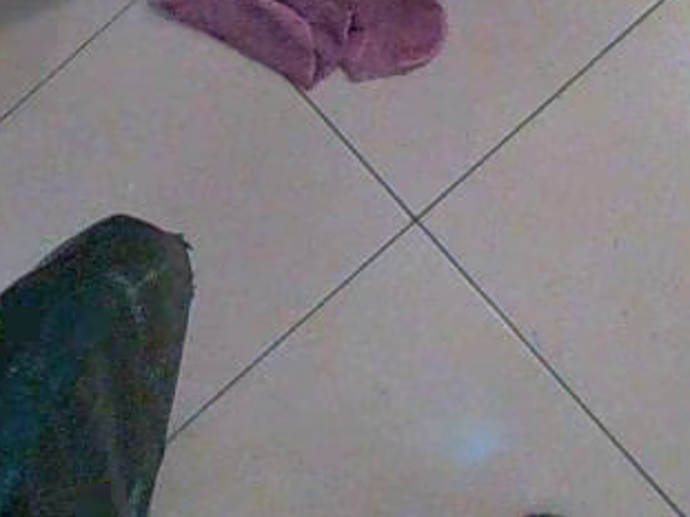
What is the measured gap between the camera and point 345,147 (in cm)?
70.1

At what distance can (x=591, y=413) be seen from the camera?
0.641 meters

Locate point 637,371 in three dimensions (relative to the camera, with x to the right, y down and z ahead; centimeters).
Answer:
(21.0, 8.1, 63.7)

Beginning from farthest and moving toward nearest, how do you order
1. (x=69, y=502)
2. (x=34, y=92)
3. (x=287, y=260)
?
(x=34, y=92) > (x=287, y=260) > (x=69, y=502)

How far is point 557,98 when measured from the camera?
668mm

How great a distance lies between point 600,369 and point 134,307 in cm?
60.2

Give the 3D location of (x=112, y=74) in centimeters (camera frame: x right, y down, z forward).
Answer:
(-19.6, -15.6, 75.6)

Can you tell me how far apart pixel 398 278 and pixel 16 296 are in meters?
0.608

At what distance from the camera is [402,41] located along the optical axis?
705 millimetres

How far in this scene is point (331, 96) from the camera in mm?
709

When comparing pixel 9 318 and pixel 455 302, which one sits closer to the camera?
pixel 9 318

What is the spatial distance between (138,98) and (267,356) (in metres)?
0.241

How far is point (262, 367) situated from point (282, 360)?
0.054 ft

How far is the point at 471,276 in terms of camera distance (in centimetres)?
67.0

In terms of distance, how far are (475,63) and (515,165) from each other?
87mm

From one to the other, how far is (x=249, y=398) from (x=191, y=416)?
1.90 inches

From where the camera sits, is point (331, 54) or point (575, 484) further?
point (331, 54)

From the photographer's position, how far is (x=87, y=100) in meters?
0.758

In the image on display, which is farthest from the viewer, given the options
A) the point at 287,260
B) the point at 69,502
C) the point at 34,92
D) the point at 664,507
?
the point at 34,92

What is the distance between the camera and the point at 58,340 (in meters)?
0.071

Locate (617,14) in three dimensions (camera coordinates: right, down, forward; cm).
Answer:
(20.9, -18.7, 66.3)

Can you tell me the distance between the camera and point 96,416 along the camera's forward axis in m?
0.074

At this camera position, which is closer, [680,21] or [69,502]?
[69,502]
